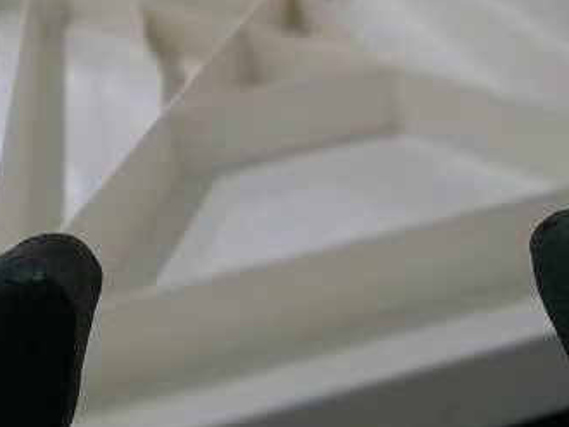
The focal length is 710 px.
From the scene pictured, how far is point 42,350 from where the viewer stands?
0.081 meters

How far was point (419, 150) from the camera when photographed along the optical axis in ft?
0.958

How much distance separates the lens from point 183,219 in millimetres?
271

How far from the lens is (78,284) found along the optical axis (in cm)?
9.1

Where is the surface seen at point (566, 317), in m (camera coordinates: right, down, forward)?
(0.037, 0.014, 0.093)

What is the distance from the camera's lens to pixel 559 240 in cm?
9.7

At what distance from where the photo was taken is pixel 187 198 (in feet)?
0.926

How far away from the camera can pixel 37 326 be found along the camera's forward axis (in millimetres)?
80

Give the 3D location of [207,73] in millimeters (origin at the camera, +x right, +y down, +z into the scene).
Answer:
(-35, -65, 319)

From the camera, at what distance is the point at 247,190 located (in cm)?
28.3

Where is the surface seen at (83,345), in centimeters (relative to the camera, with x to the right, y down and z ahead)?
(-2.6, 1.7, 9.3)

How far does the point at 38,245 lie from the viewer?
93 millimetres
